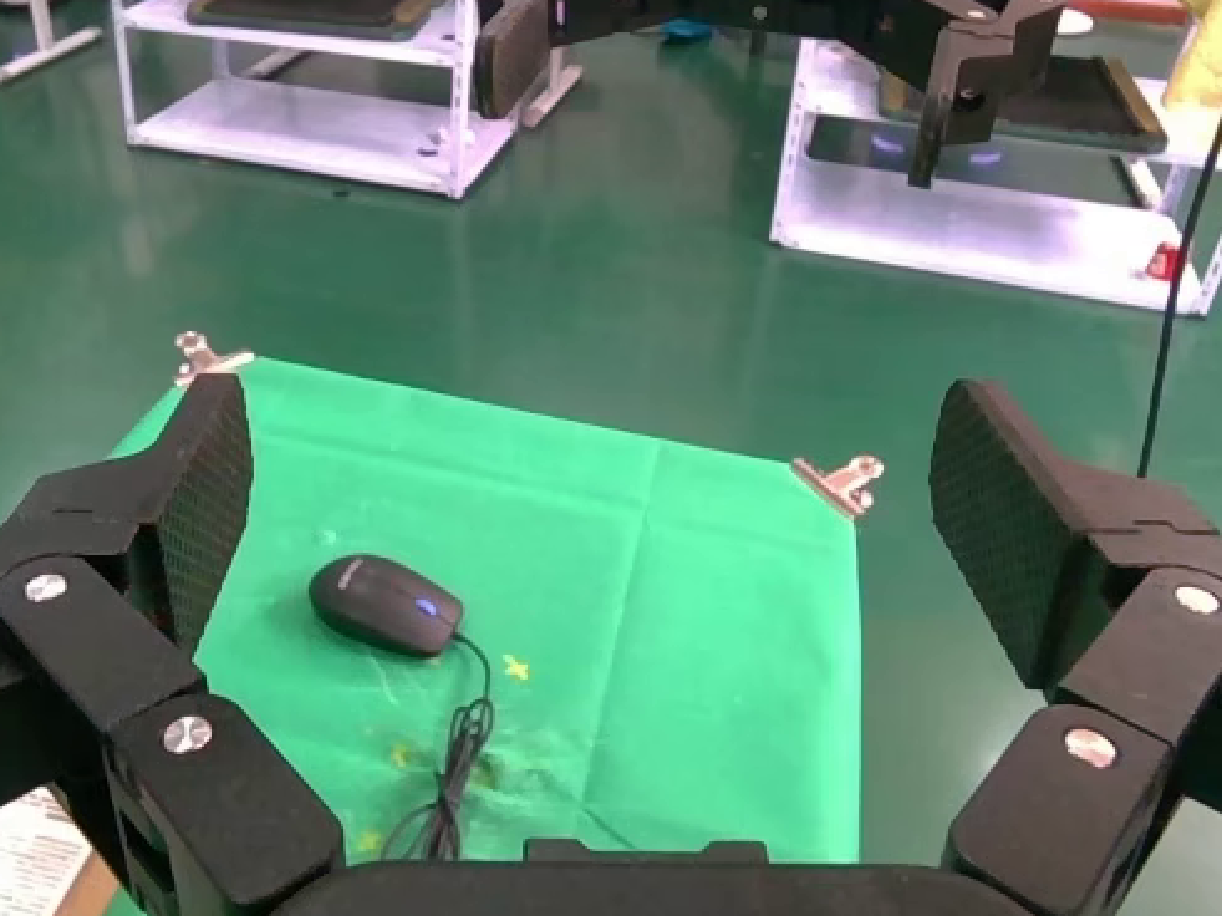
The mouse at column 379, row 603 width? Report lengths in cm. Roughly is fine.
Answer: Around 6 cm.
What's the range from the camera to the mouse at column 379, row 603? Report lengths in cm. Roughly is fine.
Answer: Around 72 cm.
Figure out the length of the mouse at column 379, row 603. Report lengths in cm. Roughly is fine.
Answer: Around 10 cm.
